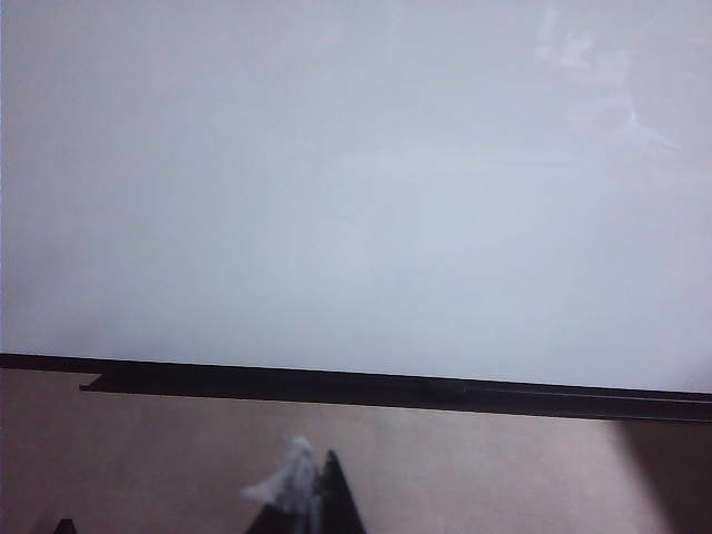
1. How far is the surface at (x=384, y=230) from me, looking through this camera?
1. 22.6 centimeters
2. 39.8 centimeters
2
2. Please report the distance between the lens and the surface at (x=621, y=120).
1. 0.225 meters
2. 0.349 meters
2
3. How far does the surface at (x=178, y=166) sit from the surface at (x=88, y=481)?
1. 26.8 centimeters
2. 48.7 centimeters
1
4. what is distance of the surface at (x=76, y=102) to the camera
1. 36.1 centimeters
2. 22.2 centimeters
1
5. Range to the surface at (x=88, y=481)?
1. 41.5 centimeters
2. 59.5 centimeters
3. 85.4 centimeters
1
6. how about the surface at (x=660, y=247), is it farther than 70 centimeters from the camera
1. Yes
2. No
2
